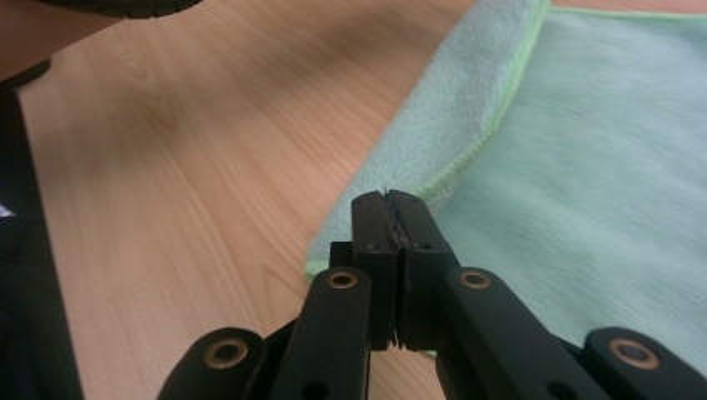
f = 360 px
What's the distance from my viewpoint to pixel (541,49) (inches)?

Looks like 9.4 inches.

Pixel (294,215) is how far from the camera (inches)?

Pixel (294,215) sits about 7.9 inches away.

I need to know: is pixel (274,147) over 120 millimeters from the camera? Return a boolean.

True

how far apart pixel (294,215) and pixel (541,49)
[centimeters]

19.4 centimeters or so.

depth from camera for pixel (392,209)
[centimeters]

The camera is 9.8 centimeters from pixel (392,209).

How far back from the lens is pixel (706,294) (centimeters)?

I'd say 14.7 centimeters.

